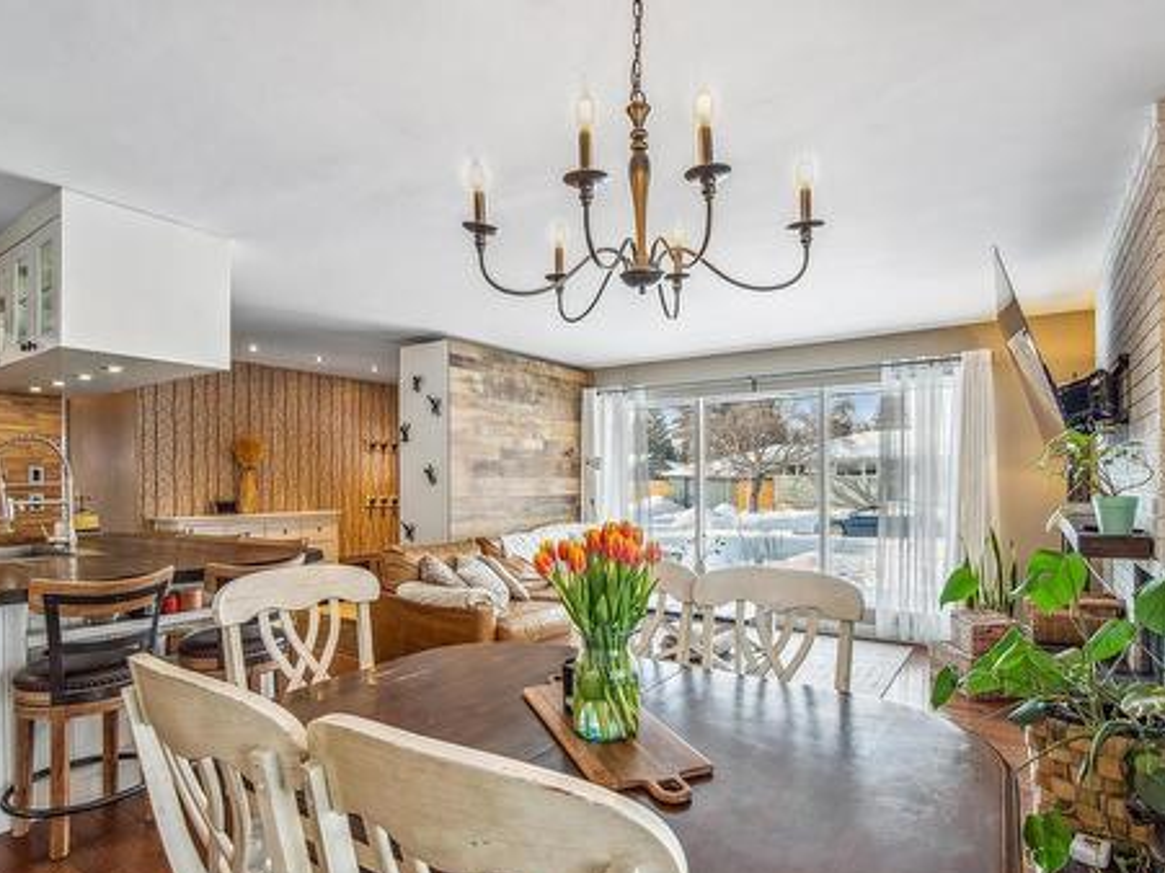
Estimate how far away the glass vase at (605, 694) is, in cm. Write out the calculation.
Edges: (607, 632), (607, 743)
Actual span ≈ 22.1 cm
Span in the image = 743 - 632 = 111 px
Focal length ≈ 680 px
Distance = focal length * actual span / span in the image = 680 * 22.1 / 111 = 135.4 cm
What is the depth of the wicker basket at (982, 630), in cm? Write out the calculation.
Edges: (951, 622), (1013, 622)
Actual span ≈ 36.3 cm
Span in the image = 1013 - 951 = 62 px
Distance = focal length * actual span / span in the image = 680 * 36.3 / 62 = 398.1 cm
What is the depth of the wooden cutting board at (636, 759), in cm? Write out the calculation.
Edges: (524, 700), (713, 767)
Actual span ≈ 37.5 cm
Span in the image = sqrt((713 - 524)^2 + (767 - 700)^2) = 201 px
Distance = focal length * actual span / span in the image = 680 * 37.5 / 201 = 126.9 cm
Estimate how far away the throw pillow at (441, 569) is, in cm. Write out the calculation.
Edges: (417, 576), (465, 584)
Actual span ≈ 30.2 cm
Span in the image = sqrt((465 - 417)^2 + (584 - 576)^2) = 49 px
Distance = focal length * actual span / span in the image = 680 * 30.2 / 49 = 419.1 cm
